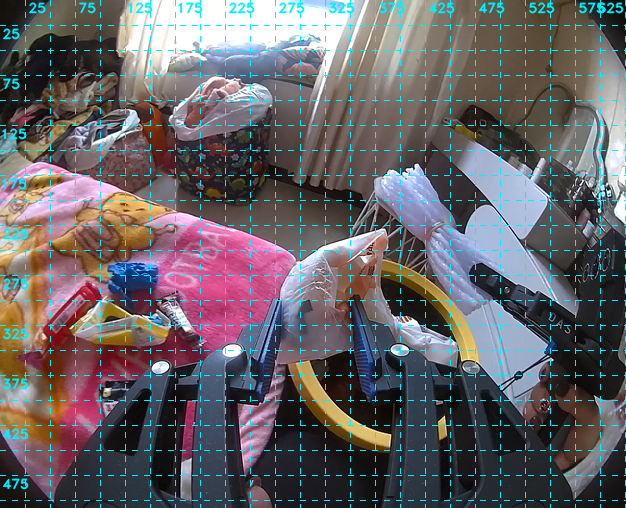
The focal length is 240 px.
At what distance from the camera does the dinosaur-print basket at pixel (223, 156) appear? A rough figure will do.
Estimated at 987 millimetres.

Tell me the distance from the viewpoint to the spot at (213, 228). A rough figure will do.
Maybe 344 millimetres.

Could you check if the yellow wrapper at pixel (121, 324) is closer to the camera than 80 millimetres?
no

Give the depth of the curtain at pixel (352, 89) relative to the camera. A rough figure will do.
Estimated at 992 millimetres.

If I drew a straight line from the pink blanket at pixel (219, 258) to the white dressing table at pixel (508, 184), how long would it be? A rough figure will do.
About 764 millimetres, straight-line.

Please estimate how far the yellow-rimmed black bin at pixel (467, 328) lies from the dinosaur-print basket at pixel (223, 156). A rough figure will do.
roughly 1088 millimetres

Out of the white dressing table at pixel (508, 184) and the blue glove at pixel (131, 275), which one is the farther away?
I'd go with the white dressing table.

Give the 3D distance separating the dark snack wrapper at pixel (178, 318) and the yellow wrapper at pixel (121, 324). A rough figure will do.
Just about 65 millimetres.

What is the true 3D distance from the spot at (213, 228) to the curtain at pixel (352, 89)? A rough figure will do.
Best guess: 1052 millimetres.

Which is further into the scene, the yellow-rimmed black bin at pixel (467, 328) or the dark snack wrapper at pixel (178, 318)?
The yellow-rimmed black bin sits farther back.

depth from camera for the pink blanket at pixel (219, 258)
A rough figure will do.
Somewhere near 308 millimetres.

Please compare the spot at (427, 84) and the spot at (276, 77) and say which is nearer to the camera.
Should be the spot at (427, 84).

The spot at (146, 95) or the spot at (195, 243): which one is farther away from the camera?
It would be the spot at (146, 95).

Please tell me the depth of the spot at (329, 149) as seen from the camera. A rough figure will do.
It's roughly 1200 millimetres from the lens.

